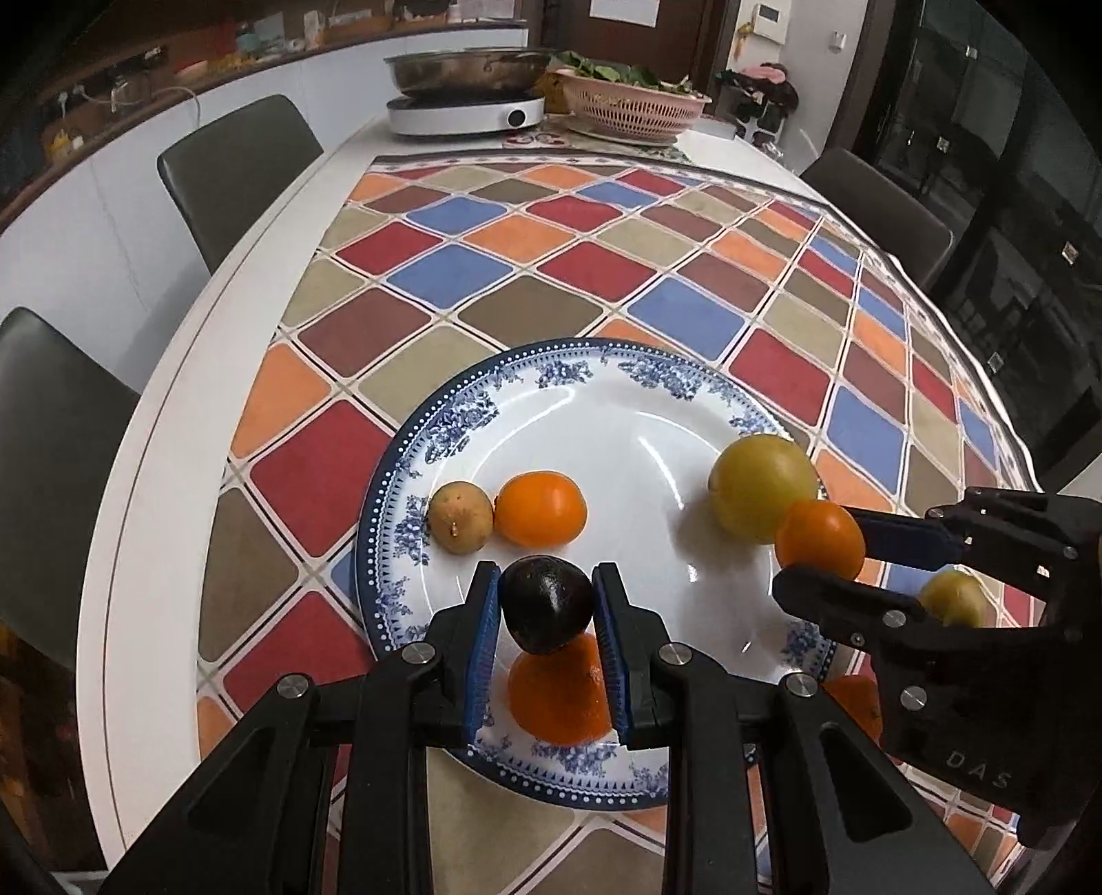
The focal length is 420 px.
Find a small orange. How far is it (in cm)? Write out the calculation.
Position in the image: (541, 509)
Endpoints: (494, 510), (587, 510)
Span in pixels = 587 - 494 = 93 px
Actual span ≈ 3.5 cm
Depth = focal length · actual span / span in pixels = 420 · 3.5 / 93 = 15.8 cm
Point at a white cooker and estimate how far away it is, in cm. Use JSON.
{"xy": [465, 115], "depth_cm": 41.6}
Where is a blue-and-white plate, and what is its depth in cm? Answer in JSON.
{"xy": [475, 413], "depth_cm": 19.4}
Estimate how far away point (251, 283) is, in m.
0.27
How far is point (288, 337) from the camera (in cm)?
23.1
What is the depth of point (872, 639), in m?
0.08
